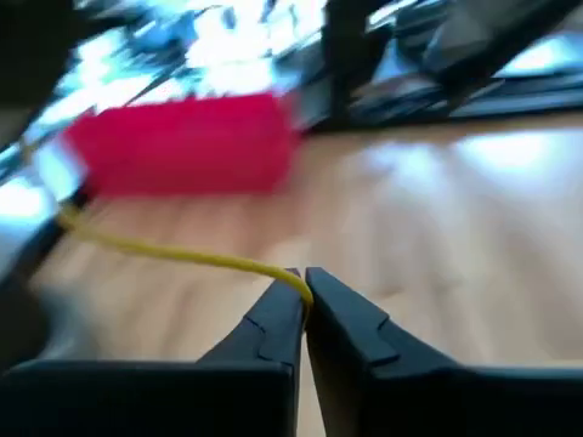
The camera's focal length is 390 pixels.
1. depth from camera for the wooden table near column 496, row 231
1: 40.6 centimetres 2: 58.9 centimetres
1: 40.6 centimetres
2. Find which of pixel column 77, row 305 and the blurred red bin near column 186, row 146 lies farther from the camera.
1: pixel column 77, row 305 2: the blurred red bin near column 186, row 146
2: the blurred red bin near column 186, row 146
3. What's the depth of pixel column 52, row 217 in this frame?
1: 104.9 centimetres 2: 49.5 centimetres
2: 49.5 centimetres
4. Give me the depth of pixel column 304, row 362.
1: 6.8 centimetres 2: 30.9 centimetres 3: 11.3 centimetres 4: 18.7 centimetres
2: 30.9 centimetres
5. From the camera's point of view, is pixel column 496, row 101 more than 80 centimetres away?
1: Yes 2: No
2: No
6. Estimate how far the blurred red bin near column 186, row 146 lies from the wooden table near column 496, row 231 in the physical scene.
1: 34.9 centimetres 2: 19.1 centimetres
1: 34.9 centimetres
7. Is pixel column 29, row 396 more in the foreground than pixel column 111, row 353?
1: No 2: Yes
2: Yes
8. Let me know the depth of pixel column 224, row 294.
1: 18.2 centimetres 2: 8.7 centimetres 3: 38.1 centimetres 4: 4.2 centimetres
3: 38.1 centimetres
